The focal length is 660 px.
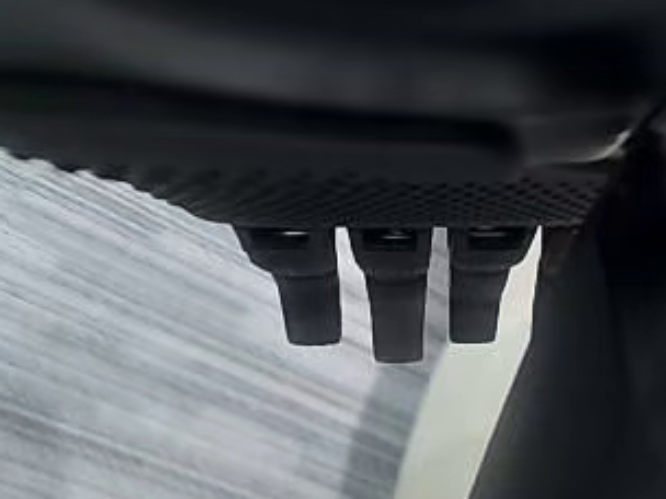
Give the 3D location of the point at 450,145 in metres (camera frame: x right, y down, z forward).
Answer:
(0.011, -0.010, 0.062)

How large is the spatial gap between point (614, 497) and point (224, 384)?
0.618 metres

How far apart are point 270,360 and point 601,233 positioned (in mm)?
626

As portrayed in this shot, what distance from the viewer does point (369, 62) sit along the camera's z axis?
0.054 meters

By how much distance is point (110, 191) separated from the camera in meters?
0.683

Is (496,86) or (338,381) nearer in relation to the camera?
(496,86)

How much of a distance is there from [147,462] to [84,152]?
60.3cm

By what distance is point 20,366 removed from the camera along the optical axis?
621 mm

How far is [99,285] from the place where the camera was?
2.154 feet

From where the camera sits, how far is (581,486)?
6.5 centimetres

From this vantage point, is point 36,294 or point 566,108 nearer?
point 566,108

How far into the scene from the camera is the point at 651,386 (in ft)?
0.189

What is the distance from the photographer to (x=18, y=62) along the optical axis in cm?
5.9

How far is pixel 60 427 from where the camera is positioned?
24.17 inches

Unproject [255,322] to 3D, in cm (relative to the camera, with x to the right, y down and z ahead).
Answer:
(-7.4, 7.4, 68.2)

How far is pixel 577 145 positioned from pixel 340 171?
2.4cm

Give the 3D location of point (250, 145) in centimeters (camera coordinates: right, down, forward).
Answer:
(-0.7, -1.0, 6.6)

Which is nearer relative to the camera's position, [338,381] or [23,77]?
[23,77]

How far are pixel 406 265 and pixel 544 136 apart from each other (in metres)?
0.079

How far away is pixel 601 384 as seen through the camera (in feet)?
0.206

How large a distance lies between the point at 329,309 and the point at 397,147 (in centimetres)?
9.7
